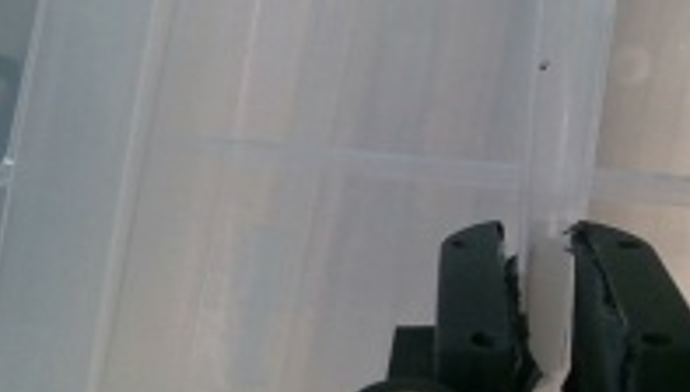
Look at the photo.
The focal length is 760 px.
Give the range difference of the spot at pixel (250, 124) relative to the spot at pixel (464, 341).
142 mm
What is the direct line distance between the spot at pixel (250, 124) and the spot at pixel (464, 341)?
152 mm
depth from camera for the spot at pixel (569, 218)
120 mm
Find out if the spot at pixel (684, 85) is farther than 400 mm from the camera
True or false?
False
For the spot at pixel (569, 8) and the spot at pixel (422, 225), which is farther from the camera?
The spot at pixel (422, 225)
